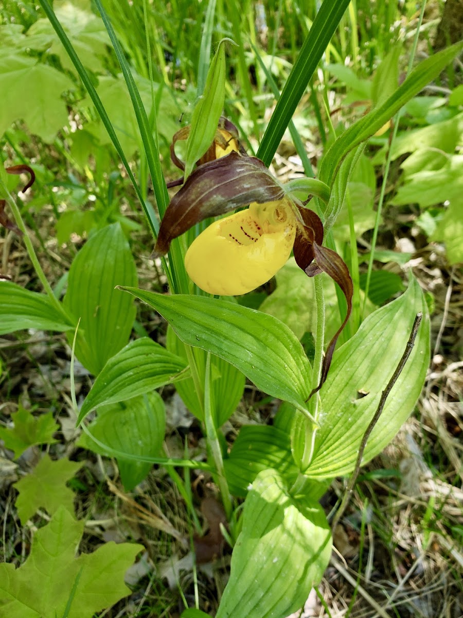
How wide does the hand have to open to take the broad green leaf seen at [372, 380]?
0.046 metres

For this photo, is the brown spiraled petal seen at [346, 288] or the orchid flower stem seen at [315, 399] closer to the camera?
the brown spiraled petal

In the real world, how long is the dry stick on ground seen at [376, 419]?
0.103 metres

